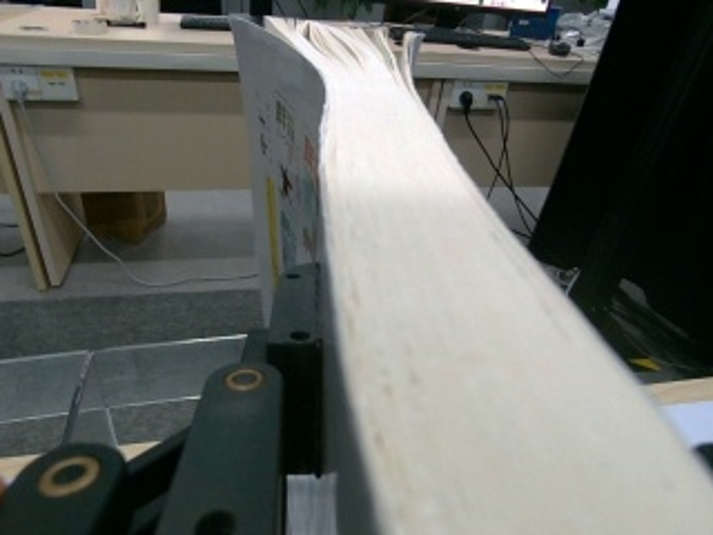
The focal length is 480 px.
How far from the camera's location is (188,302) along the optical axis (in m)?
1.484

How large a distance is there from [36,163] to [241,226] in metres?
0.806

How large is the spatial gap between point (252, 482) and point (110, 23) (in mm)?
1586

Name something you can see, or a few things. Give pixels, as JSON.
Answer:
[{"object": "book", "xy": [431, 277]}]

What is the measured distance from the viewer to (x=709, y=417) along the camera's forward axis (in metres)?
0.412

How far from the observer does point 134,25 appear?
1314 millimetres

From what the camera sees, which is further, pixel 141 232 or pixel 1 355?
pixel 141 232

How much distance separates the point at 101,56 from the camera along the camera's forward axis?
113.0cm

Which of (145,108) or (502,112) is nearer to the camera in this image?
(145,108)

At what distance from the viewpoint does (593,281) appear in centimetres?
145.6

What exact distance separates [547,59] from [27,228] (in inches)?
63.45

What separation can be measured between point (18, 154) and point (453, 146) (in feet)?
4.053

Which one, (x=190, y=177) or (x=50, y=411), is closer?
(x=50, y=411)

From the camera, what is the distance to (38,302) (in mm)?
1396

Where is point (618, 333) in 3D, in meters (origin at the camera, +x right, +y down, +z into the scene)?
(0.801, 0.202, 1.541)

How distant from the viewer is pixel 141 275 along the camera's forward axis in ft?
5.162

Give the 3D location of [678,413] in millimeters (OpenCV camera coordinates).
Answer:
(262, 120, 413)

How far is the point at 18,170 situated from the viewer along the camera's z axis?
4.058ft
